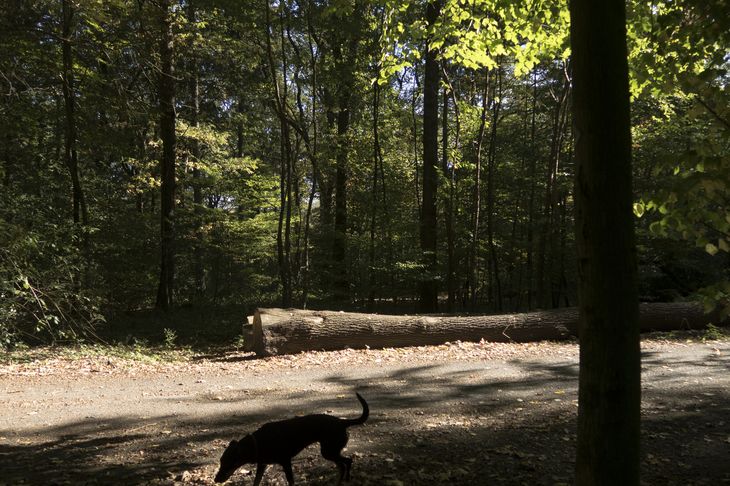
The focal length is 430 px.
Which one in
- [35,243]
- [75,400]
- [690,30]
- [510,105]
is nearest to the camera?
[690,30]

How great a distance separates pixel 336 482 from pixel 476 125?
14281 millimetres

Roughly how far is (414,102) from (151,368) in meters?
14.8

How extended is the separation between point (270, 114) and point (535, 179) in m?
13.3

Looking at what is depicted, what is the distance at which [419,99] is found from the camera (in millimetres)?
20497

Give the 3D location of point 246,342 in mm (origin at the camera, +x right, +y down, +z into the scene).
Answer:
(-2521, 2129, 9229)

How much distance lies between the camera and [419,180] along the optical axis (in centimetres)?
1786

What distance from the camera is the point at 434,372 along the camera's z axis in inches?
296

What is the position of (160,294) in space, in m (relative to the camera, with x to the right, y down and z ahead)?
(-7.15, 1.79, 15.19)

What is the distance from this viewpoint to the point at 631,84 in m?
4.58

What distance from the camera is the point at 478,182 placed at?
12.7 metres

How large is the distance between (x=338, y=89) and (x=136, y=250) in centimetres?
947

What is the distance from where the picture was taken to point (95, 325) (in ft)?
35.0

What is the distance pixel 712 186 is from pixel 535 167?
16.0 m

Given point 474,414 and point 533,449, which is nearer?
point 533,449

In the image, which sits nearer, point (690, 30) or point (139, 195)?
point (690, 30)

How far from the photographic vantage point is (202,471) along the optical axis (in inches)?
140

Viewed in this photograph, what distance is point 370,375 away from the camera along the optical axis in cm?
745

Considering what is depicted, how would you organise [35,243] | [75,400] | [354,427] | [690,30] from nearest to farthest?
[690,30], [354,427], [75,400], [35,243]

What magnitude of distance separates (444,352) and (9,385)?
25.1 feet

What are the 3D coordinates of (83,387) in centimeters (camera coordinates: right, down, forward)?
(-455, 233, 706)

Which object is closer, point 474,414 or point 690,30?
point 690,30

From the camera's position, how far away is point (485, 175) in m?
16.8
